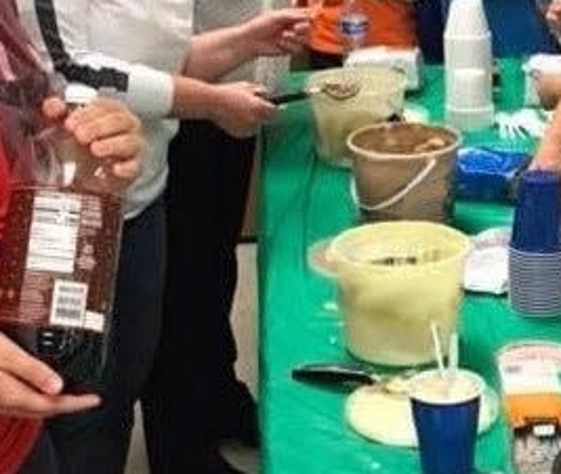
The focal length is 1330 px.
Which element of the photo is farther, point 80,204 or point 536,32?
point 536,32

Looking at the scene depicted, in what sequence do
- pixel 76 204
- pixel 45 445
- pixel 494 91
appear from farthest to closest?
1. pixel 494 91
2. pixel 45 445
3. pixel 76 204

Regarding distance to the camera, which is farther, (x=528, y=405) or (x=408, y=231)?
(x=408, y=231)

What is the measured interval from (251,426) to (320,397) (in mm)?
1551

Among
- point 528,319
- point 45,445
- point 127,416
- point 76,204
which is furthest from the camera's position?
point 127,416

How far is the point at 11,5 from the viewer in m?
1.93

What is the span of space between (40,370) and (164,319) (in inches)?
66.2

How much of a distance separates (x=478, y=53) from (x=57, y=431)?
1.19 metres

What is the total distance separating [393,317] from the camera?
71.3 inches

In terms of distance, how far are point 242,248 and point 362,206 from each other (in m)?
2.35

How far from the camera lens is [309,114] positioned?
2.98m

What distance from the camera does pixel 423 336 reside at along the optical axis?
182 cm

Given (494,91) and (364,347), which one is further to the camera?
(494,91)

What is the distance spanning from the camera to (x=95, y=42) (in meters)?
2.21

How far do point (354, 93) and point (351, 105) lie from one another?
3 cm

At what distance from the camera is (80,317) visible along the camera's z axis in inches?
54.0

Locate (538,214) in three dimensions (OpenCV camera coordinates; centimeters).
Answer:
(37, -3, 189)

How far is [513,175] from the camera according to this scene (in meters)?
2.39

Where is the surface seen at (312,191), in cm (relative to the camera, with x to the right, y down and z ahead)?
(6, -9, 252)

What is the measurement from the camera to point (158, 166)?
2.36 m

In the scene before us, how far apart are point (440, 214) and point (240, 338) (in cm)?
170

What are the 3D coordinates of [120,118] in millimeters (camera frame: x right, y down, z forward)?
(-196, -148, 1663)

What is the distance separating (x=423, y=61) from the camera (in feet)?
11.3
